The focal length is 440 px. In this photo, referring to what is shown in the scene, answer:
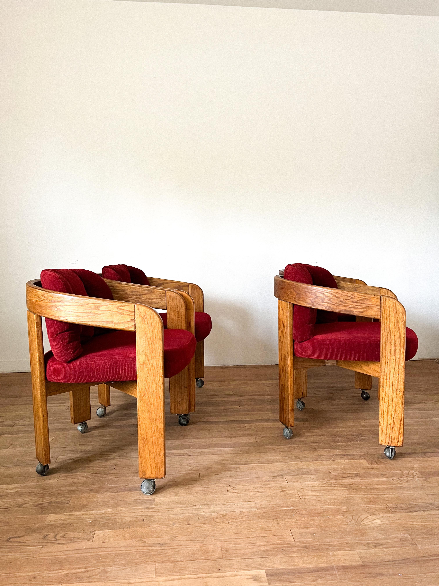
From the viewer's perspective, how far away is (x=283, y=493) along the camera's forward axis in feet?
5.94

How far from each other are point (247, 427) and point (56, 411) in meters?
1.24

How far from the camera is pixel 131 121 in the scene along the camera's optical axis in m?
3.64

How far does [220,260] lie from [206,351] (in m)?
0.81

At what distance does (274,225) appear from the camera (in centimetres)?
380

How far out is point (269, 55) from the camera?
369cm

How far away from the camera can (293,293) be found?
225 cm

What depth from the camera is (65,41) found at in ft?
11.6

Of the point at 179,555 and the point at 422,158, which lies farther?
the point at 422,158

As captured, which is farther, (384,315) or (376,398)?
(376,398)

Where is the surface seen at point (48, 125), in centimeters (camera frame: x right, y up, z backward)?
(-141, 138, -360)

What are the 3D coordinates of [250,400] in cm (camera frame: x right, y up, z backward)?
(21, -73, -296)

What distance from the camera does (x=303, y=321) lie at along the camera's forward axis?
7.40 ft

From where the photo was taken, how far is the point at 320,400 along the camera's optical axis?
9.62 feet

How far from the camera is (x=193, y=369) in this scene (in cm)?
255

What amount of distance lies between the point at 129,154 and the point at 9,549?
117 inches

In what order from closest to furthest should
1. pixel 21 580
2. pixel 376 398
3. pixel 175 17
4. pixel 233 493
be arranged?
1. pixel 21 580
2. pixel 233 493
3. pixel 376 398
4. pixel 175 17

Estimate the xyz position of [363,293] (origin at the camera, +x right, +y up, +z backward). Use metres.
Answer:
(0.75, 0.00, -2.27)

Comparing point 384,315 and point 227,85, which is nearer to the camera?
point 384,315

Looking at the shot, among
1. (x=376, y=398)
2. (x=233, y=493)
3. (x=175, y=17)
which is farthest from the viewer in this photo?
(x=175, y=17)

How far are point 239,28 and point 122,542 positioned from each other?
376 centimetres

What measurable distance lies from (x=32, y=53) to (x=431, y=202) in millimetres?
3607

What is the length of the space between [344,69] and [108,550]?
3883 millimetres
